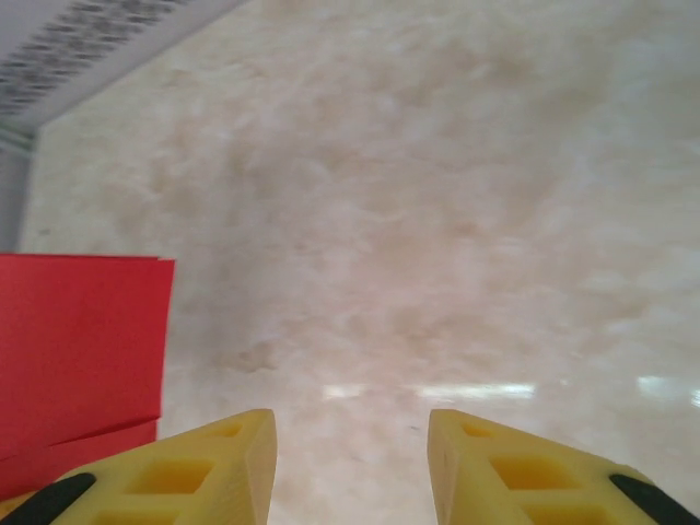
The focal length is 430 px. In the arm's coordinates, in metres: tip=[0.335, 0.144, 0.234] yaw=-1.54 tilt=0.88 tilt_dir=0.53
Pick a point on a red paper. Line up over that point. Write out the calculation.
Red paper: at (79, 382)
Spot straight below the gripper: (520, 406)
Offset right in the image ~ -0.174 m
Offset up in the image ~ 0.014 m
Image right, in the arm's axes = (cos(yaw), sin(yaw)) = (cos(-1.54), sin(-1.54)) = (0.031, -1.000)
Image up, in the arm's axes = (-sin(yaw), cos(yaw)) = (1.000, 0.031)
Move = offset right * image right + offset up * image up = -0.174 * (0.031, -1.000) + 0.014 * (1.000, 0.031) = (0.009, 0.174) m
New position = tip + move = (0.335, 0.144) + (0.009, 0.174) = (0.344, 0.318) m
Length of the move = sqrt(0.009**2 + 0.174**2) = 0.174 m
Lined up already (within 0.02 m)? 0.174 >= 0.02, so no
